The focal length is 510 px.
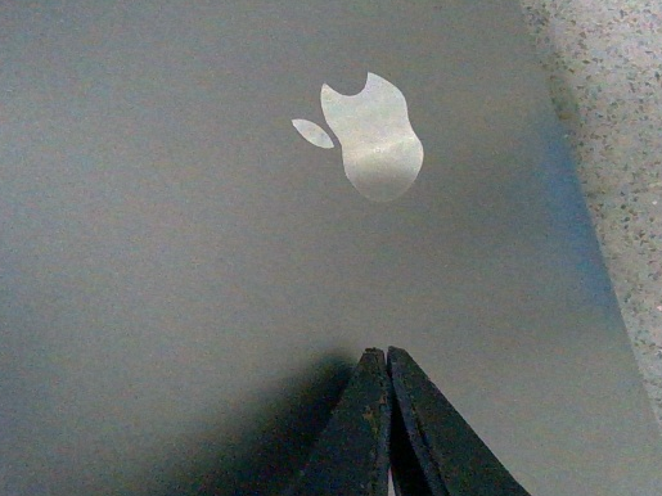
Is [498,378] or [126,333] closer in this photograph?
[126,333]

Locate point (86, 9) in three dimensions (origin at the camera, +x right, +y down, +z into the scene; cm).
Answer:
(-3.8, -3.7, 7.9)

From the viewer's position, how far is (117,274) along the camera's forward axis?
0.079 m

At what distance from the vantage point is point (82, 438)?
7.3 cm

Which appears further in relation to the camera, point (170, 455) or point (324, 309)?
point (324, 309)

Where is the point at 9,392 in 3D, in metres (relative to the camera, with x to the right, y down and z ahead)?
(-0.044, 0.020, 0.069)

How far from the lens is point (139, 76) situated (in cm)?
8.3

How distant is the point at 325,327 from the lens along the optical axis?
0.100 meters

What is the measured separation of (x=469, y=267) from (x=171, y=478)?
8.3cm

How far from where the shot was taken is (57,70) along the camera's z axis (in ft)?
0.250

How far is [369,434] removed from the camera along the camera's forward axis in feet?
0.238

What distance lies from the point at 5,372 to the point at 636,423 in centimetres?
21.1

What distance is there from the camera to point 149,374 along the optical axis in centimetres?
8.0

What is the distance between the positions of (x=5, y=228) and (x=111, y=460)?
0.037 m

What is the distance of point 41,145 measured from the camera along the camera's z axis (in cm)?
7.4

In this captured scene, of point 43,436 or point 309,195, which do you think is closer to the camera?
point 43,436

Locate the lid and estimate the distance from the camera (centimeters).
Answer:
(176, 193), 8.6 centimeters

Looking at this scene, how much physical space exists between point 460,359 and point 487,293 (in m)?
0.020
